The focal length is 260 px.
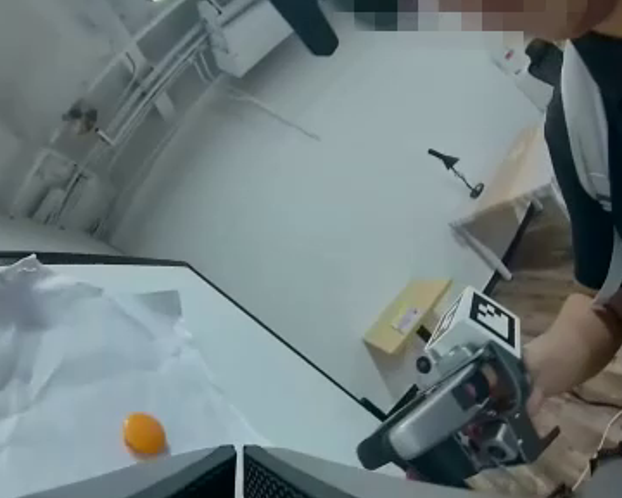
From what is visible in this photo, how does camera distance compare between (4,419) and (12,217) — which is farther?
(12,217)

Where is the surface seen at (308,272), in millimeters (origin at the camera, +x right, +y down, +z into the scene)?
(-18, 188, 2167)

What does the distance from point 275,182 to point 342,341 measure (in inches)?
56.94

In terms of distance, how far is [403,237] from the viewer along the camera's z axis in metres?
2.287

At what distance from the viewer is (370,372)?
2.093 meters

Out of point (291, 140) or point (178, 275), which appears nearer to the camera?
point (178, 275)

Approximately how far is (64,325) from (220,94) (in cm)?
276.8

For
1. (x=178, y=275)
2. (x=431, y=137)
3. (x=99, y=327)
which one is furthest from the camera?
(x=431, y=137)

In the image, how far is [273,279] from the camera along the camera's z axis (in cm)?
213.0

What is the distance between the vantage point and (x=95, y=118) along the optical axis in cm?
113.6

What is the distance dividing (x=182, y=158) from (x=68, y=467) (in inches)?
100.84

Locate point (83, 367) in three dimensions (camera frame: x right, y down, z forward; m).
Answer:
(-0.158, 0.078, 0.125)

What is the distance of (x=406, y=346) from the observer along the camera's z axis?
215.5 cm

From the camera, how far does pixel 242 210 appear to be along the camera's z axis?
219.3 centimetres

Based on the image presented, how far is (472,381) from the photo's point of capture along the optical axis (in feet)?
0.553

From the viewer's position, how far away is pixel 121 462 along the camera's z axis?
3.45 inches

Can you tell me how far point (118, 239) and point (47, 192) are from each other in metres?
0.854

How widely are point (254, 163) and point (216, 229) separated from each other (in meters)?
0.662

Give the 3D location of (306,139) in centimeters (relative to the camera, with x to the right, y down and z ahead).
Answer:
(-1.2, -96.4, 234.4)

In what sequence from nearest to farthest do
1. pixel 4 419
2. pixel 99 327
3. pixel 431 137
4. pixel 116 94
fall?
pixel 4 419 < pixel 99 327 < pixel 116 94 < pixel 431 137

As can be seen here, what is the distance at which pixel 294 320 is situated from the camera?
2094mm

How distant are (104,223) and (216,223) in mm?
1039
